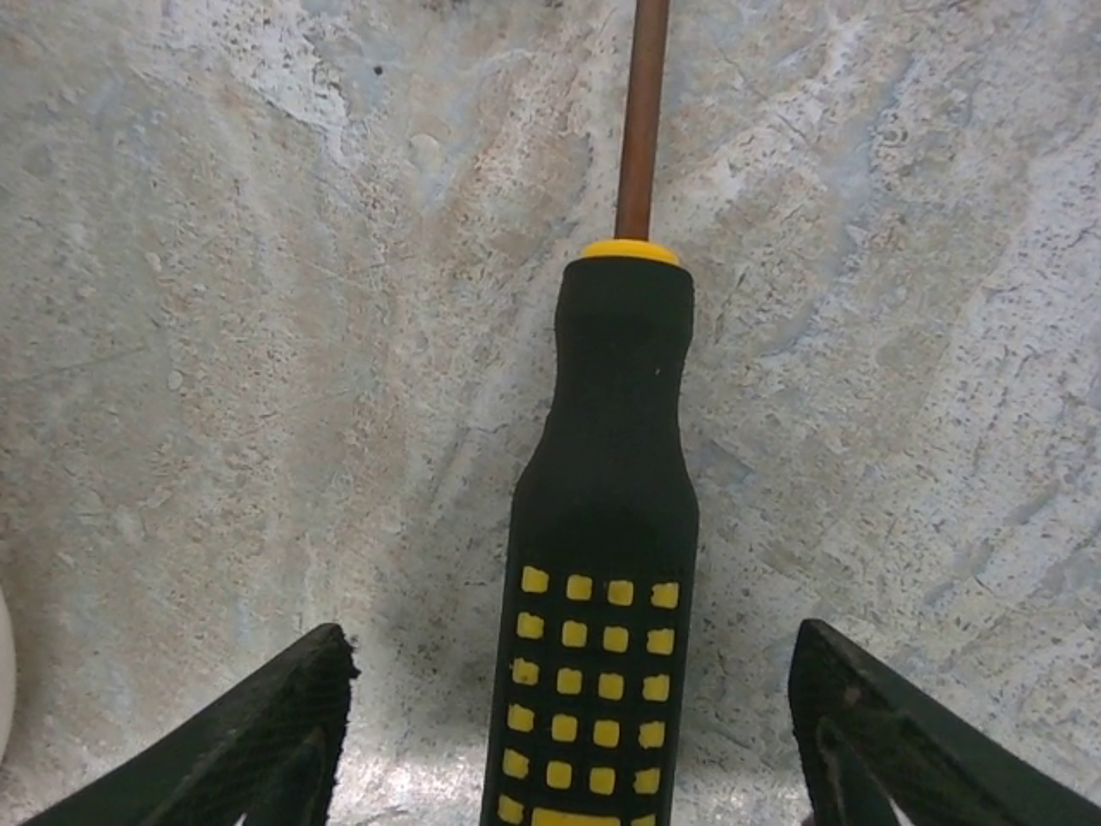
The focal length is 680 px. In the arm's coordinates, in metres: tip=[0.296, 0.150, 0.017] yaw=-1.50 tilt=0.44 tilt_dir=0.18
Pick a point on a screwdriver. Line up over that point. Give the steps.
Screwdriver: at (602, 568)
Going straight down, the gripper lands at: (571, 659)
Error right in the image ≈ 0.005 m
Error up in the image ≈ 0.016 m
Image right, in the arm's axes = (cos(yaw), sin(yaw)) = (cos(-1.50), sin(-1.50)) = (0.071, -0.997)
Image up, in the arm's axes = (-sin(yaw), cos(yaw)) = (0.997, 0.071)
Move = error right × image right + error up × image up = 0.005 × (0.071, -0.997) + 0.016 × (0.997, 0.071) = (0.016, -0.004) m
Target = tip + move = (0.296, 0.150) + (0.016, -0.004) = (0.312, 0.146) m
Distance to move = √(0.016² + (-0.004)²) = 0.016 m
Lined up to begin with (within 0.02 m)? 0.016 < 0.02, so yes
